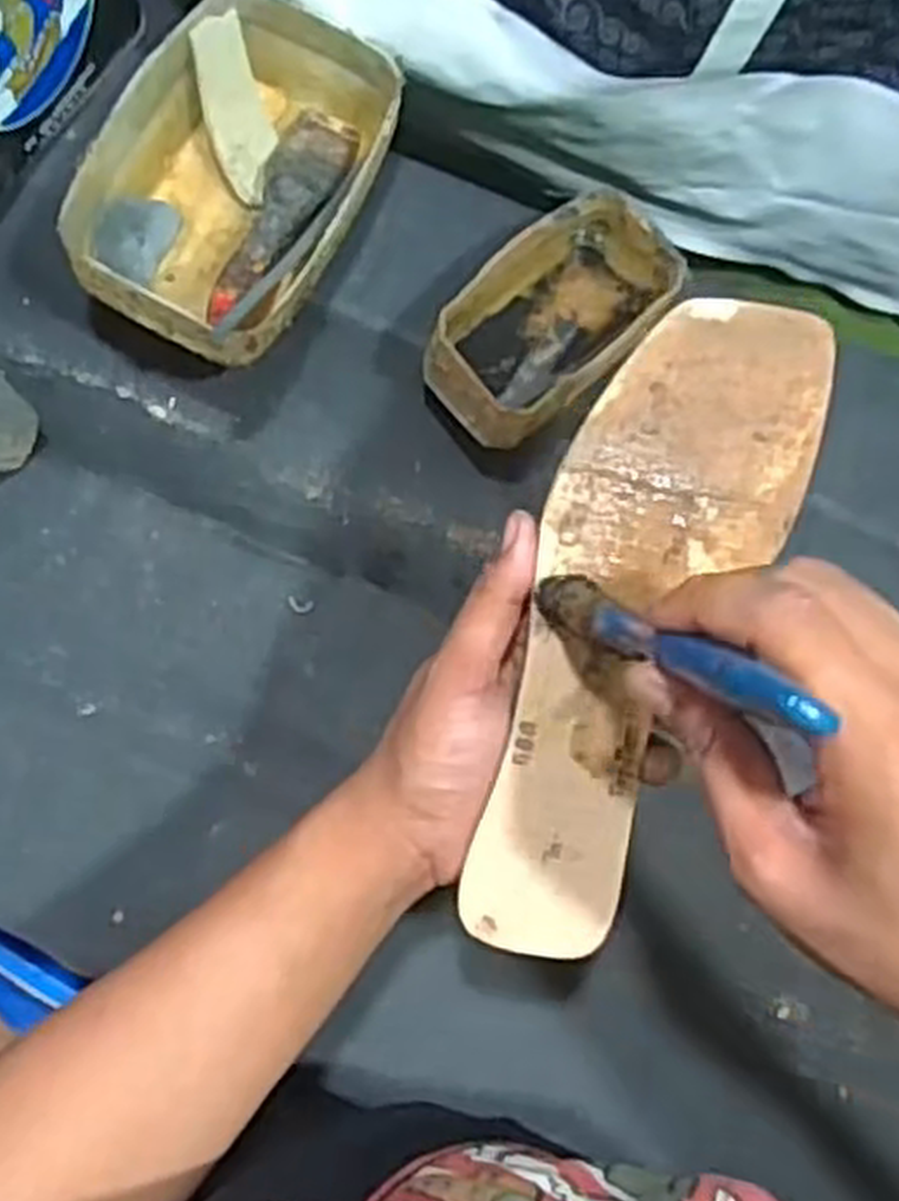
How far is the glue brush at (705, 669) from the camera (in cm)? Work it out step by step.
Edges: (535, 588), (838, 730)
Real span parallel to the image plane ~ 9.9 cm
Span in the image = sqrt((838 - 535)**2 + (730 - 588)**2) = 335 px
Focal length ~ 1160 px
Depth = focal length * real span / span in the image = 1160 * 9.9 / 335 = 34.3 cm
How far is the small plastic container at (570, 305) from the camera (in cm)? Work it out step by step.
Edges: (647, 218), (449, 418)
Real span parallel to the image plane ~ 14.6 cm
Span in the image = sqrt((647 - 449)**2 + (418 - 218)**2) = 281 px
Depth = focal length * real span / span in the image = 1160 * 14.6 / 281 = 60.3 cm
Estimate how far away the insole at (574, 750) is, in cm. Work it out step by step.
Edges: (770, 305), (478, 943)
Real span parallel to the image plane ~ 25.5 cm
Span in the image = sqrt((770 - 478)**2 + (943 - 305)**2) = 702 px
Depth = focal length * real span / span in the image = 1160 * 25.5 / 702 = 42.1 cm
